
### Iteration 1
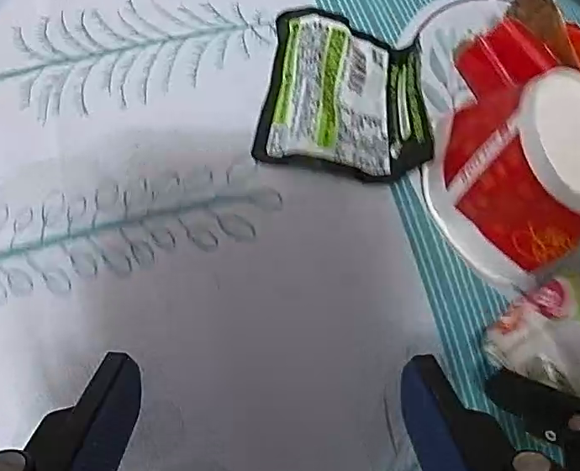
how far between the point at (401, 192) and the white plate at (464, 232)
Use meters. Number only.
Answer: 0.03
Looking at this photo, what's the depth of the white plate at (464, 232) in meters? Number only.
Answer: 0.22
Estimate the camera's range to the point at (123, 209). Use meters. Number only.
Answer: 0.20

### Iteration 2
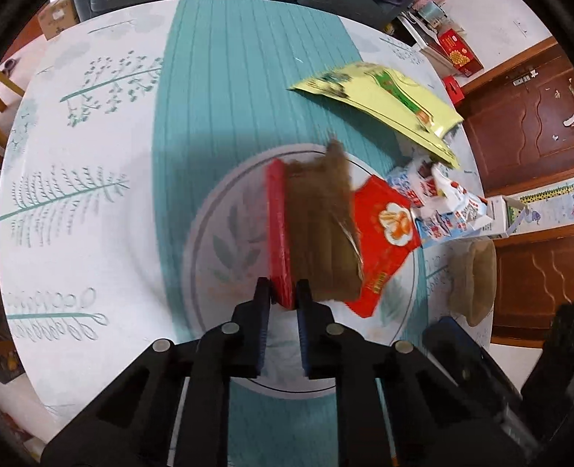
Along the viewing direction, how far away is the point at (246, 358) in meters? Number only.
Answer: 0.07
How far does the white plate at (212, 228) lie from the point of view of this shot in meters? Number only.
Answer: 0.14

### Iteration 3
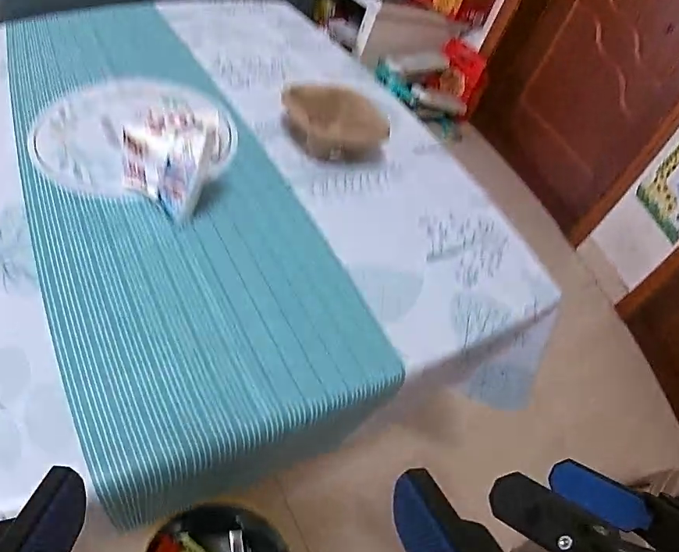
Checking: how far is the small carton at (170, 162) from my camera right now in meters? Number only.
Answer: 0.35
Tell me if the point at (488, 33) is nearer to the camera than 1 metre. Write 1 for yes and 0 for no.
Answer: 0
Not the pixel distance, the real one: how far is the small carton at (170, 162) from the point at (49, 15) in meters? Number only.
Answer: 1.50
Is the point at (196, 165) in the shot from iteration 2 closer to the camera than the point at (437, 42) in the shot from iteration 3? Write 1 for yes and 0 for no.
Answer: 1
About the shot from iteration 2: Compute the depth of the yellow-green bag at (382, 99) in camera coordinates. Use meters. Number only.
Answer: 0.14
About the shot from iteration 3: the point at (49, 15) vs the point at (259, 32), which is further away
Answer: point at (49, 15)
